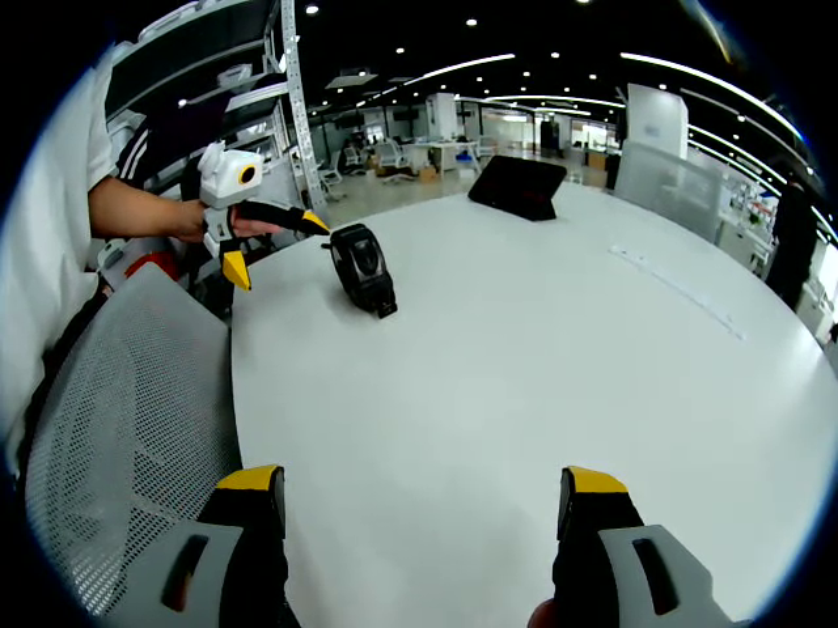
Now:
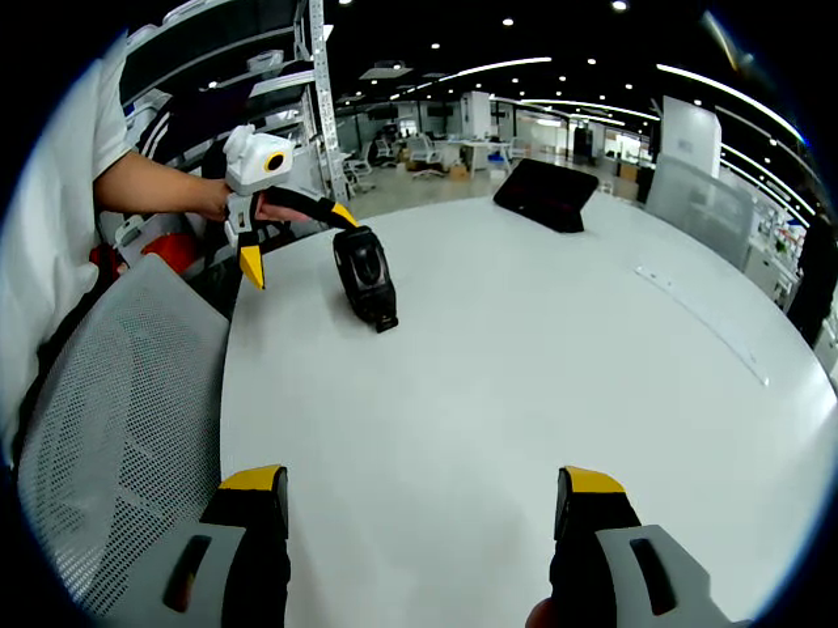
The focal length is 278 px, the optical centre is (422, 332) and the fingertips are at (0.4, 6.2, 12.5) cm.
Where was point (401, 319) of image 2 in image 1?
[399, 307]
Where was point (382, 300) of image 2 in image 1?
[382, 288]
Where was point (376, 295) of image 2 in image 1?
[376, 284]
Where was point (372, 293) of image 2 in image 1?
[372, 283]
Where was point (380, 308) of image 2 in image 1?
[380, 296]
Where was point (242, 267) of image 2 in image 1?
[229, 276]
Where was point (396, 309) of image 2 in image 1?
[394, 296]
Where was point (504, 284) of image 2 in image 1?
[489, 269]
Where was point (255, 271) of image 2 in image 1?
[243, 277]
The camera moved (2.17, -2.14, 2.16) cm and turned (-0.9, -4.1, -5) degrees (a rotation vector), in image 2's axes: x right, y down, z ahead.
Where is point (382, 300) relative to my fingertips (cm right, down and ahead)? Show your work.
Same point in image 1: (382, 288)
Lens distortion: small
Corrected for the turn = (382, 288) rotated by (0.9, 4.1, 5) degrees = (406, 281)
Disparity in x = 406 - 382 = 24 px
Pixels from centre = 406 - 422 = -16 px
Depth = (focal length · move right - pixels from centre · move ahead) / disparity = (278 · 2.17 - (-16) · 2.16) / 24 = (603.26 - (-34.56)) / 24 = 637.82 / 24 = 26.6 cm
Right of the camera ≈ -3.9 cm
Down from the camera ≈ -3.2 cm
From the fingertips = (right, down, depth) - fingertips = (-3.9, -3.2, 26.6) - (0.4, 6.2, 12.5) = (-4.3, -9.4, 14.1) cm
Between the fingers? no
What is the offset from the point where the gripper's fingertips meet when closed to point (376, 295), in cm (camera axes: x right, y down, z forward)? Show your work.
Same point in image 1: (376, 284)
Lens distortion: small
Corrected for the turn = (376, 284) rotated by (0.9, 4.1, 5) degrees = (401, 277)
Disparity in x = 401 - 376 = 25 px
Pixels from centre = 401 - 422 = -21 px
Depth = (focal length · move right - pixels from centre · move ahead) / disparity = (278 · 2.17 - (-21) · 2.16) / 25 = (603.26 - (-45.36)) / 25 = 648.62 / 25 = 25.9 cm
Right of the camera ≈ -4.4 cm
Down from the camera ≈ -3.6 cm
From the fingertips = (right, down, depth) - fingertips = (-4.4, -3.6, 25.9) - (0.4, 6.2, 12.5) = (-4.8, -9.8, 13.4) cm
Between the fingers? no
